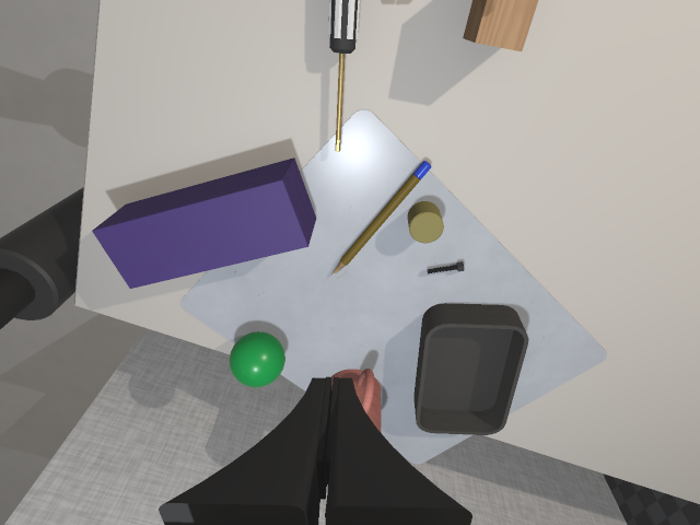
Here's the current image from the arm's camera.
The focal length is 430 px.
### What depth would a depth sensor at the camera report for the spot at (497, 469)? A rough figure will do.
36 inches

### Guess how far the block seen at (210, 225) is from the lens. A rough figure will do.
14 inches

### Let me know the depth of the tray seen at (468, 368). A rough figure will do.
20 inches

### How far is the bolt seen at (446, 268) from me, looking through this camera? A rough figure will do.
17 inches

